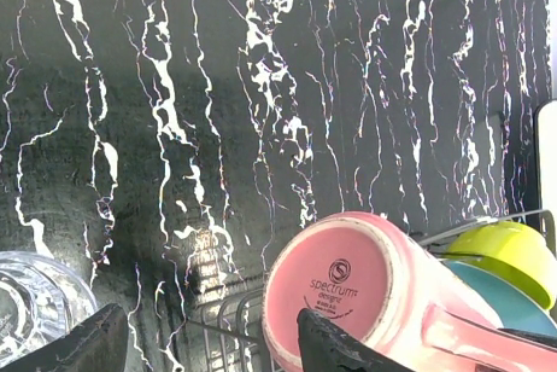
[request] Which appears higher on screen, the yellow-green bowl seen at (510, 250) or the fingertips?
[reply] The yellow-green bowl seen at (510, 250).
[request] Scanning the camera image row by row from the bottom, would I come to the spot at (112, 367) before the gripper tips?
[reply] Yes.
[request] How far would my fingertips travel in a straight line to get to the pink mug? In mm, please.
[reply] 80 mm.
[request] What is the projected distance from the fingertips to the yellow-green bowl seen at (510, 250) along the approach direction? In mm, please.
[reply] 204 mm.
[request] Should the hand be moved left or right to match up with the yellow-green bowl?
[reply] Right.
